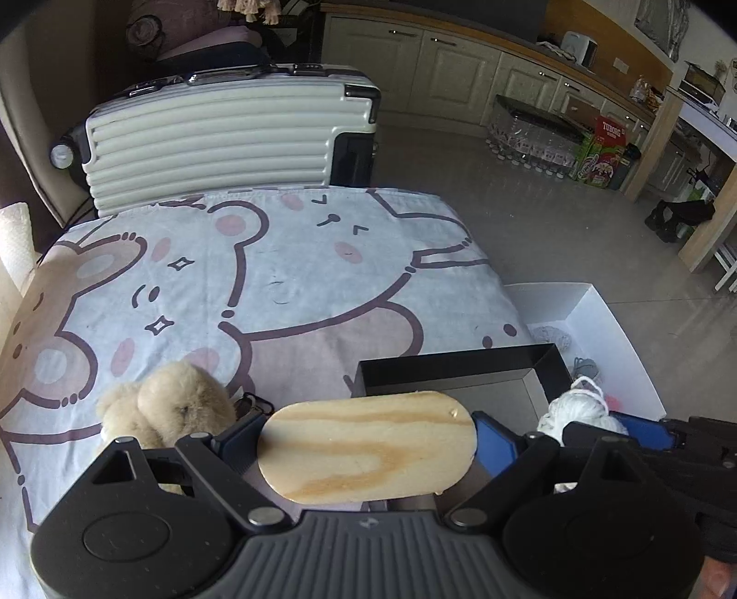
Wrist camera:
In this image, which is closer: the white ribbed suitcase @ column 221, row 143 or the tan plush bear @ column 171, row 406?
The tan plush bear
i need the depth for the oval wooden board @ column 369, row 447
12.7 cm
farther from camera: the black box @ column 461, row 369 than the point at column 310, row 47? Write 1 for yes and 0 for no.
0
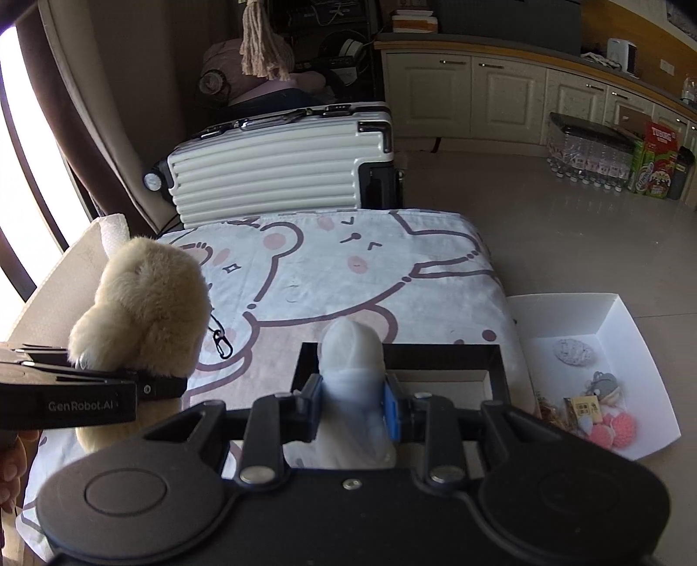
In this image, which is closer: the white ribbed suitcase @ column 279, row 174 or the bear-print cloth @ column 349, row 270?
The bear-print cloth
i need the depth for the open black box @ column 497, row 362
29.4 cm
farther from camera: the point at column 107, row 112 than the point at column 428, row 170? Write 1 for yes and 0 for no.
0
